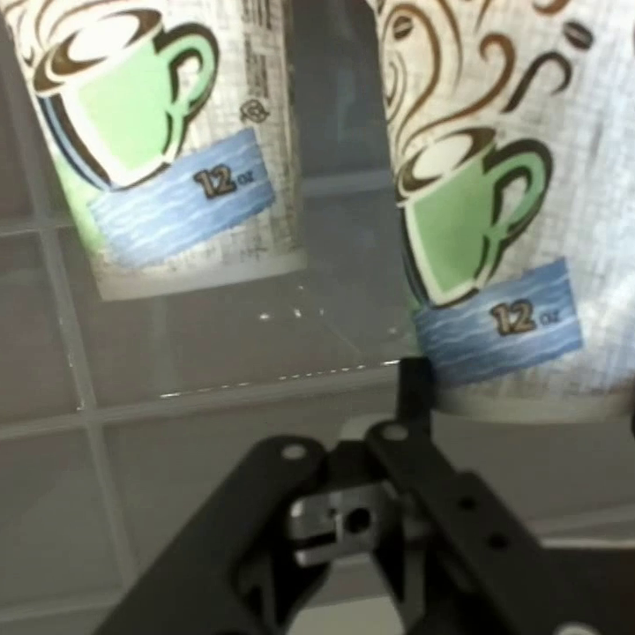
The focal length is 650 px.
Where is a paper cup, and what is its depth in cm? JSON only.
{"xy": [155, 76], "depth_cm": 15.3}
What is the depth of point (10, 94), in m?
0.306
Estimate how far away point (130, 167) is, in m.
0.158
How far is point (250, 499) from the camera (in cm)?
10.2
